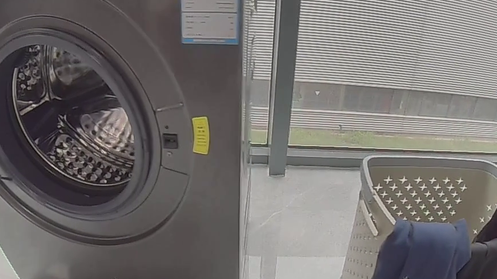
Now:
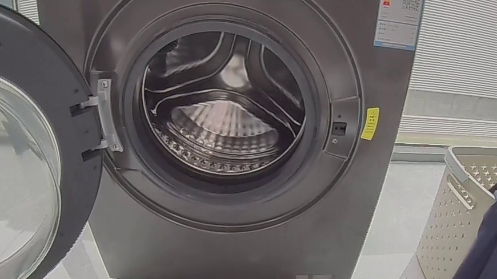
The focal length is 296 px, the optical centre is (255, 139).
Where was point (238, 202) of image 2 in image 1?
[94, 214]
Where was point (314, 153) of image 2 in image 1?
[153, 166]
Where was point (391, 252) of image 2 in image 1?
[313, 272]
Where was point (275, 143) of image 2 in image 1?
hidden
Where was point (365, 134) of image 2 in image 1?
[197, 147]
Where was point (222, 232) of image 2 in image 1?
[90, 243]
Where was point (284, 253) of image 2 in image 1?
[155, 270]
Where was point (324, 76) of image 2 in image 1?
[140, 82]
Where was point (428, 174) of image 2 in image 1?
hidden
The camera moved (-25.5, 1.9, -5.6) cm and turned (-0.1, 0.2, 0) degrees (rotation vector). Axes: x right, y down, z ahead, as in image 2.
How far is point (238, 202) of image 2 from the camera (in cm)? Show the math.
Same point in image 1: (94, 214)
Lens distortion: too large to triangulate
Estimated depth ≈ 53.3 cm
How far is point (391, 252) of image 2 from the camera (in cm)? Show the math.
Same point in image 1: (313, 272)
Lens distortion: too large to triangulate
Estimated depth ≈ 81.7 cm
